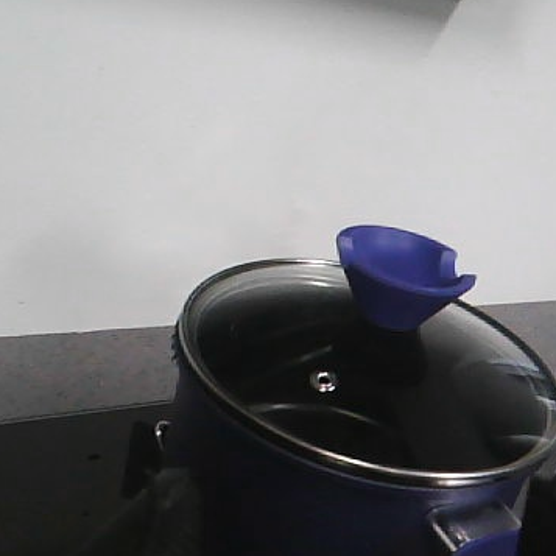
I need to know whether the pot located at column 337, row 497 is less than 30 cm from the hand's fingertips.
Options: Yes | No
Yes
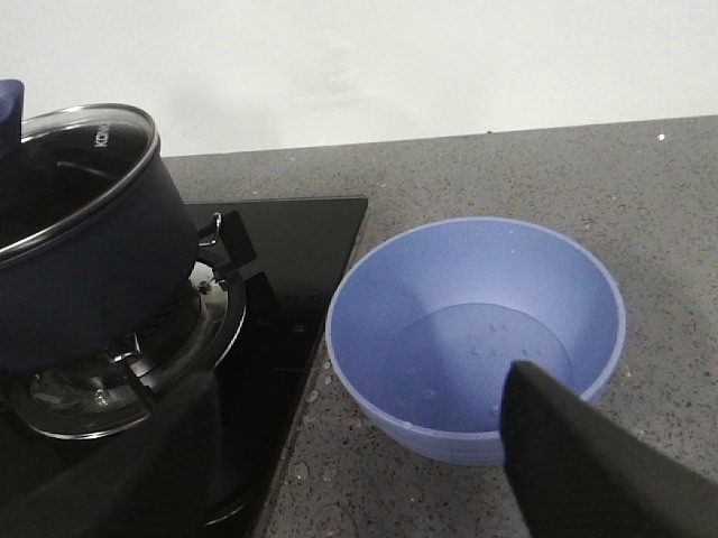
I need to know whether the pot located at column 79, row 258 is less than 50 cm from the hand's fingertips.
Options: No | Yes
Yes
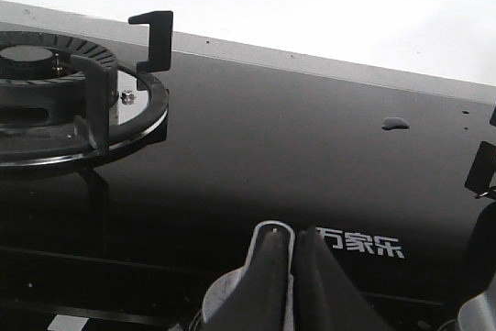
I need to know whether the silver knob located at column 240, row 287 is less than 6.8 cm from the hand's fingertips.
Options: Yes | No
Yes
